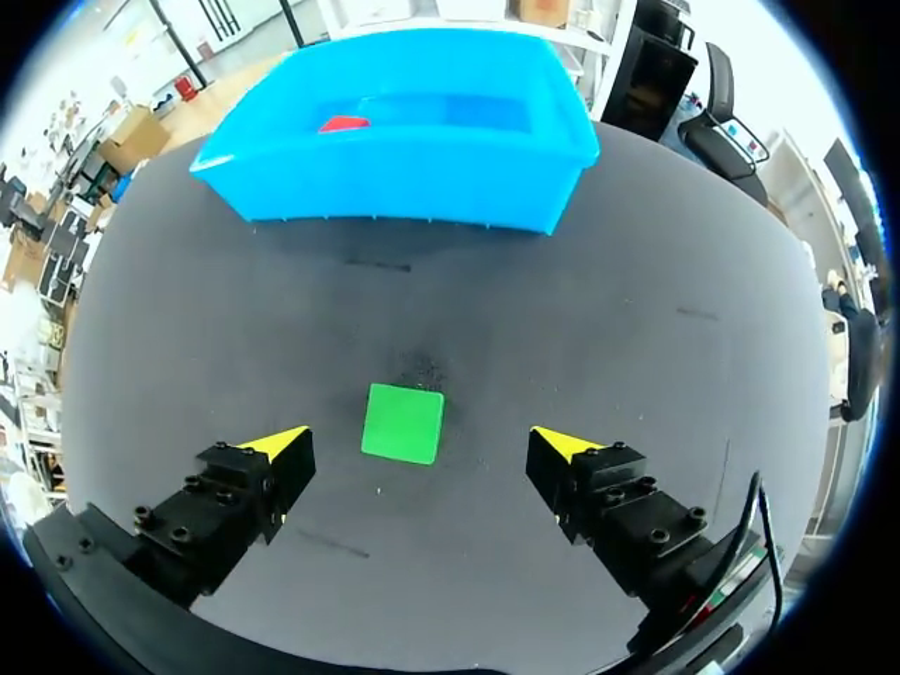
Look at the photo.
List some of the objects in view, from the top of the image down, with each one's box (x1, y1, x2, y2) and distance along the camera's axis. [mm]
blue plastic bin: [191, 28, 599, 235]; 183 mm
red block: [319, 115, 371, 134]; 160 mm
green square block: [361, 384, 444, 465]; 108 mm

